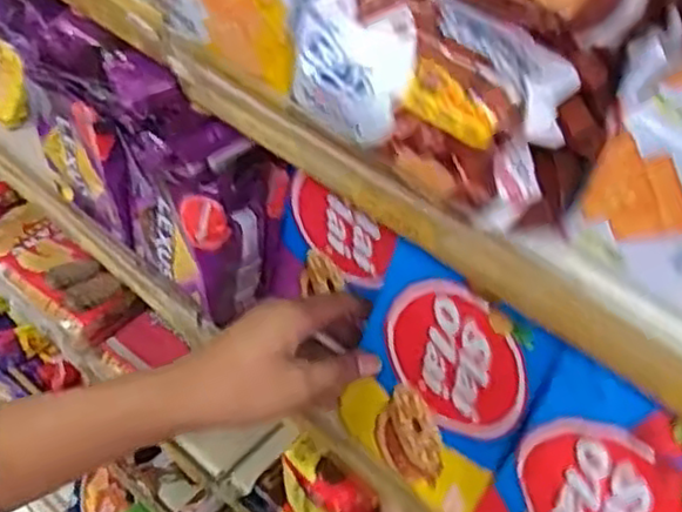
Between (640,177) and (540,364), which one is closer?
(640,177)

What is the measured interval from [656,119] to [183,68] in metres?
0.238

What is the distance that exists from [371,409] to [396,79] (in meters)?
0.268

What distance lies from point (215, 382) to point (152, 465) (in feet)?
2.037

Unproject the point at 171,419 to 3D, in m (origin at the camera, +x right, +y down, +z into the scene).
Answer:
(-0.095, 0.092, 0.439)

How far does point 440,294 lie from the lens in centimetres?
45.7

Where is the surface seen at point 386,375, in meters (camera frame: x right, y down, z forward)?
(0.029, 0.077, 0.508)

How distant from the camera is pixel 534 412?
420mm

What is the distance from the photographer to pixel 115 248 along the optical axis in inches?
24.91

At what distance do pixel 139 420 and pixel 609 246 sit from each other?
0.263 meters

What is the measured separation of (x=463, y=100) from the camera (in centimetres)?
30.7

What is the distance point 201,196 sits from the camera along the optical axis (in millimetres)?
522

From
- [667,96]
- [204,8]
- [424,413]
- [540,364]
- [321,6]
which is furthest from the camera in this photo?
[424,413]

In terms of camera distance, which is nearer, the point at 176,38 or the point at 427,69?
the point at 427,69

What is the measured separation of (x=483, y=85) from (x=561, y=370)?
0.549ft

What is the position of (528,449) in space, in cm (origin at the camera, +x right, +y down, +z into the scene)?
(10.2, 10.5, 42.9)

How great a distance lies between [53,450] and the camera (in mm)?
412

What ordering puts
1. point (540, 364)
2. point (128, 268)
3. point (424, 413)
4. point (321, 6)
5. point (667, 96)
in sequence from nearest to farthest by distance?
point (667, 96) < point (321, 6) < point (540, 364) < point (424, 413) < point (128, 268)

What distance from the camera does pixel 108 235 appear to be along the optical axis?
2.063 ft

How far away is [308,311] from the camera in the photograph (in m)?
0.491

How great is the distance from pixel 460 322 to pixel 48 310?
524mm

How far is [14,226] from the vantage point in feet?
3.075

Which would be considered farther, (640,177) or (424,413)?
(424,413)
